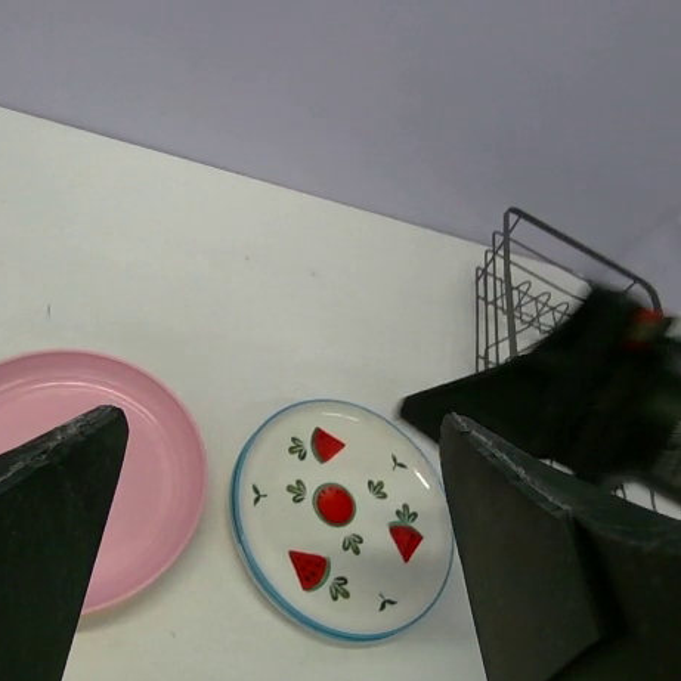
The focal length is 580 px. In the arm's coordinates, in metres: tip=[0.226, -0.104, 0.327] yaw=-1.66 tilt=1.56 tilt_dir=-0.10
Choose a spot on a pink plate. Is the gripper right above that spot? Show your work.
Pink plate: pixel (22, 398)
Going straight down, the gripper lands at: (84, 659)
Error right in the picture ≈ -0.087 m
Error up in the picture ≈ 0.170 m
Picture right, in the arm's axes = (cos(yaw), sin(yaw)) = (cos(-1.66), sin(-1.66)) = (-0.089, -0.996)
Picture up, in the arm's axes = (-sin(yaw), cos(yaw)) = (0.996, -0.089)
Move = error right × picture right + error up × picture up = -0.087 × (-0.089, -0.996) + 0.170 × (0.996, -0.089) = (0.177, 0.072) m
Target = tip + move = (0.226, -0.104) + (0.177, 0.072) = (0.403, -0.032) m
Distance to move = √(0.177² + 0.072²) = 0.191 m
Lined up (within 0.02 m)? 0.191 ≥ 0.02, so no
